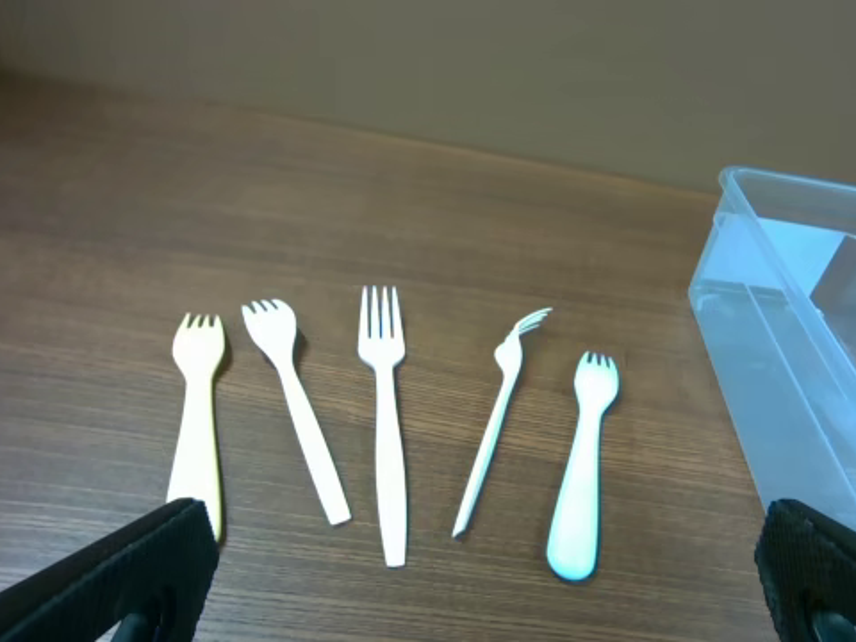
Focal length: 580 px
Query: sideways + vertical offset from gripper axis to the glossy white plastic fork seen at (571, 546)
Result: 4 centimeters to the right and 13 centimeters down.
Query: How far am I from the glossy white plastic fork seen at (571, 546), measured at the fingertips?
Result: 18 centimeters.
